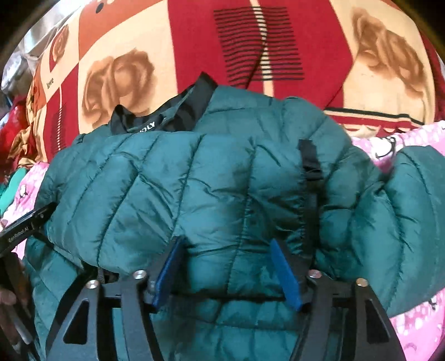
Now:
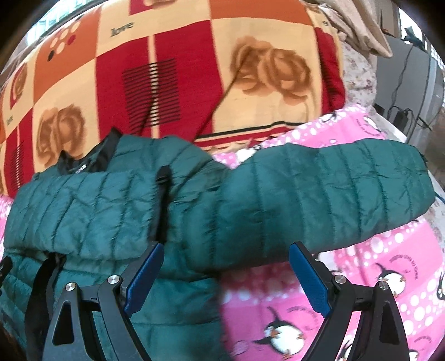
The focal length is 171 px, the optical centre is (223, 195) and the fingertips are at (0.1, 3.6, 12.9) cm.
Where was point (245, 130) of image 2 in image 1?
[374, 114]
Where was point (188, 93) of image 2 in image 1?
[309, 50]
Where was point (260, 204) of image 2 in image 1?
[435, 229]
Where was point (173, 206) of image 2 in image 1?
[327, 213]
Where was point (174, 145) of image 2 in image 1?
[307, 112]
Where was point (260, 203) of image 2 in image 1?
[435, 227]
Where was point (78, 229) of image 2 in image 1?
[150, 237]
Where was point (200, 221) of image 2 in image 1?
[383, 248]
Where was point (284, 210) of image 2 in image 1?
out of view
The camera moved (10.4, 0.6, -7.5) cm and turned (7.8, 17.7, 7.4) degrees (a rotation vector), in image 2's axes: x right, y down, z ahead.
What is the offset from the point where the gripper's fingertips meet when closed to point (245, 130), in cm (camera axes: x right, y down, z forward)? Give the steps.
In image 1: (374, 114)
Lens distortion: too large to triangulate
Depth by eye: about 29.8 cm
Right of the camera: about 4.0 cm
Down from the camera: about -12.1 cm
Offset = (right, down, depth) - fingertips = (4.0, -12.1, 29.8) - (0.1, 3.6, 12.9) = (3.9, -15.7, 16.9) cm
Between the fingers? no
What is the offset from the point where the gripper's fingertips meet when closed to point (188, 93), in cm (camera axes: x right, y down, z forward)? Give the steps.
In image 1: (309, 50)
Lens distortion: too large to triangulate
Depth by eye: about 26.6 cm
Right of the camera: about -6.4 cm
Down from the camera: about -18.7 cm
Offset = (right, down, depth) - fingertips = (-6.4, -18.7, 26.6) - (0.1, 3.6, 12.9) = (-6.5, -22.3, 13.7) cm
Between the fingers? no
